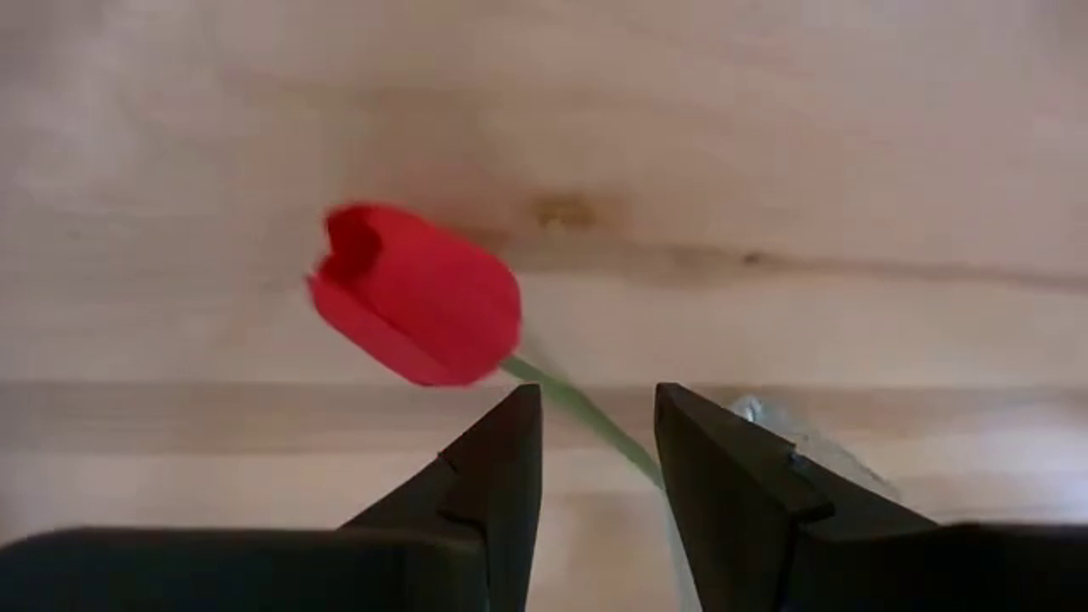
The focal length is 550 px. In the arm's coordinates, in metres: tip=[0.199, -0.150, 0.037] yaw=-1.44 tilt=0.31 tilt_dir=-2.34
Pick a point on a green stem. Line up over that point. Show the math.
Green stem: pixel (565, 393)
Where the gripper would land: (551, 285)
Gap right in the image ≈ 0.003 m
Gap up in the image ≈ -0.039 m
Image right, in the arm's axes = (cos(yaw), sin(yaw)) = (cos(-1.44), sin(-1.44)) = (0.130, -0.991)
Image up, in the arm's axes = (-sin(yaw), cos(yaw)) = (0.991, 0.130)
Move = gap right · image right + gap up · image up = 0.003 · (0.130, -0.991) + (-0.039) · (0.991, 0.130) = (-0.038, -0.008) m
Target = tip + move = (0.199, -0.150) + (-0.038, -0.008) = (0.161, -0.158) m
Distance to move = √((-0.038)² + (-0.008)²) = 0.039 m
Lined up to begin with (within 0.02 m)? 0.039 ≥ 0.02, so no
